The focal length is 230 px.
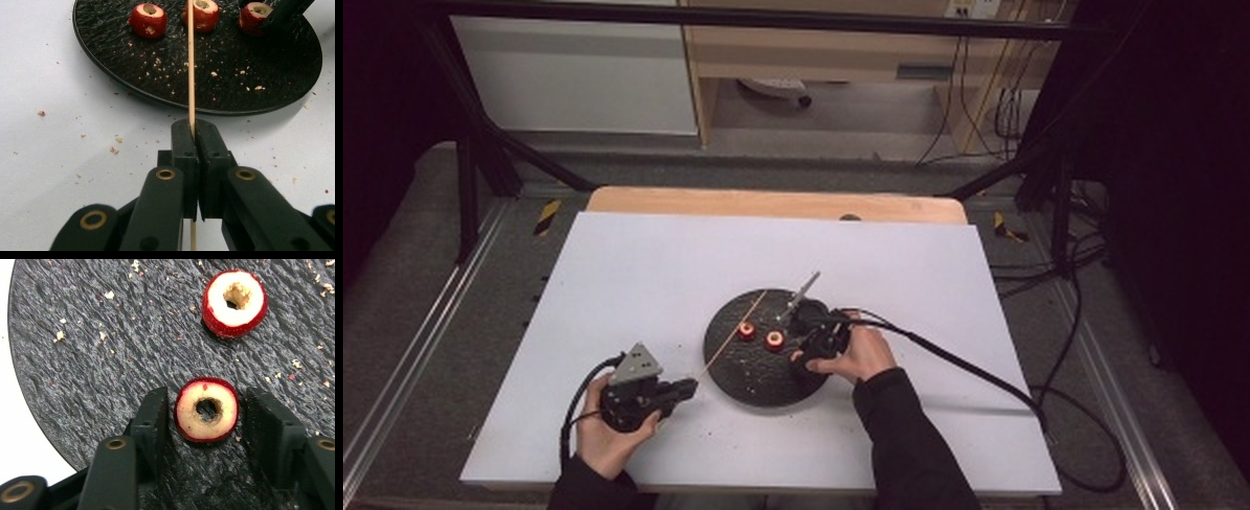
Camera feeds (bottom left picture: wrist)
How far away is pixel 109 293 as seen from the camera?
127mm

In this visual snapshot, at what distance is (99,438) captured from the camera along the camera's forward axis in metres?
0.114

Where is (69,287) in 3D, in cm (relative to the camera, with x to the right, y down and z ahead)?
(-5.2, -5.2, 12.6)

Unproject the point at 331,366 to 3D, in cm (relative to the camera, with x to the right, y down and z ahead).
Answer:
(8.1, -0.9, 10.5)

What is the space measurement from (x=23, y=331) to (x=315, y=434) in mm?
153

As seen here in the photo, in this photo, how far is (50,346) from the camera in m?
0.122

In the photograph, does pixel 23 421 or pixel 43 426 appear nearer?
pixel 43 426

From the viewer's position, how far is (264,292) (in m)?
0.098

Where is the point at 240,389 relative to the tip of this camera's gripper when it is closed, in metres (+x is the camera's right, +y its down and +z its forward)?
(0.019, -0.004, 0.003)

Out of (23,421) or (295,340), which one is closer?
(295,340)

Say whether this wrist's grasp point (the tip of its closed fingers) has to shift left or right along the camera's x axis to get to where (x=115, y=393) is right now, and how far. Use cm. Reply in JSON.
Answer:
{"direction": "left", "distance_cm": 4.5}

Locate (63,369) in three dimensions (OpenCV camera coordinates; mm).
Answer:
(-53, -8, 121)

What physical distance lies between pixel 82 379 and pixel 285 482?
0.102 metres

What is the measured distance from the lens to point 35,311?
12.3 cm

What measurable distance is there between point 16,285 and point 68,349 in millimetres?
41

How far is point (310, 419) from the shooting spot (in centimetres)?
10.4

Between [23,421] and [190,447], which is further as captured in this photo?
[23,421]

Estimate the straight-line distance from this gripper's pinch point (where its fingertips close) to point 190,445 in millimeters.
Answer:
25

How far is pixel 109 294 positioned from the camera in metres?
0.127

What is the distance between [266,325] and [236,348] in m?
0.020

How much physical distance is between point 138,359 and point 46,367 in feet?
0.151

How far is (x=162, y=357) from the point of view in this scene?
12.1 centimetres

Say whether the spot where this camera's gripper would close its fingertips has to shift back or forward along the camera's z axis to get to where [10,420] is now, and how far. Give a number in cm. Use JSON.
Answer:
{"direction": "forward", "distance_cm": 3.1}

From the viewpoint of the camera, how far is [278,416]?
0.069 meters

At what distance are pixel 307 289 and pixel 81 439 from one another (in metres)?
0.136
